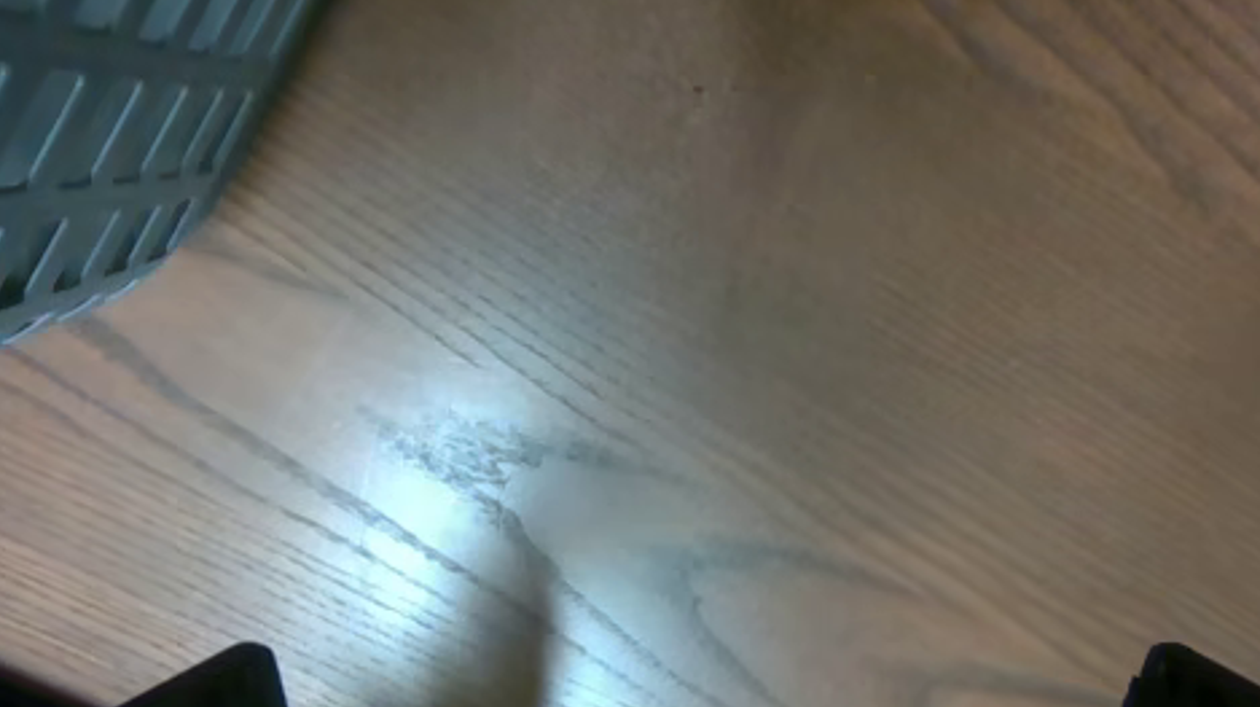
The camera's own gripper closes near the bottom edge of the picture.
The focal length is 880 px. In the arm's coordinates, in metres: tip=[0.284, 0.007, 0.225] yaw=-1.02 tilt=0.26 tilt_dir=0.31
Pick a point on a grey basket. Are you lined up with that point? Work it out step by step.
Grey basket: pixel (68, 36)
Where the gripper would land: (657, 349)
Error right in the image ≈ -0.111 m
Error up in the image ≈ 0.083 m
Image right, in the arm's axes = (cos(yaw), sin(yaw)) = (cos(-1.02), sin(-1.02)) = (0.523, -0.852)
Image up, in the arm's axes = (-sin(yaw), cos(yaw)) = (0.852, 0.523)
Move = error right * image right + error up * image up = -0.111 * (0.523, -0.852) + 0.083 * (0.852, 0.523) = (0.013, 0.138) m
Target = tip + move = (0.284, 0.007) + (0.013, 0.138) = (0.297, 0.145) m
Length of the move = sqrt(0.013^2 + 0.138^2) = 0.139 m
Lined up (within 0.02 m)? 0.139 >= 0.02, so no
